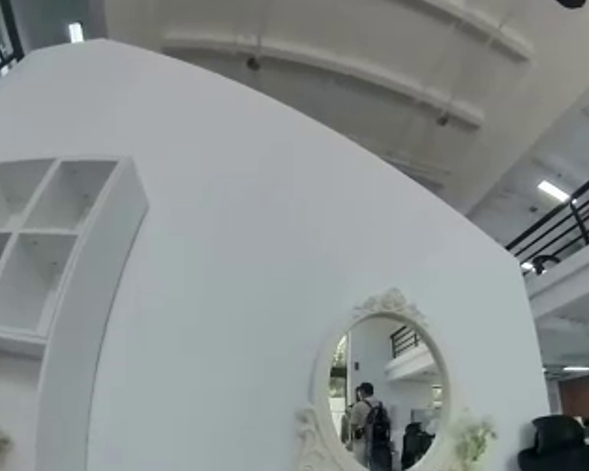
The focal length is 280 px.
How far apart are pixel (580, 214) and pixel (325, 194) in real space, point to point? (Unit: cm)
361.1 cm
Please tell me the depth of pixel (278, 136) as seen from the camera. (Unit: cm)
159.2 cm
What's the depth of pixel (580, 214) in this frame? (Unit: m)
2.543 m
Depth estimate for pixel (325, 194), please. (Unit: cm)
135.9 cm
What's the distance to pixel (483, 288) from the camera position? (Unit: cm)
116.1 cm
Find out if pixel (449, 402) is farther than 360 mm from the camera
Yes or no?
Yes
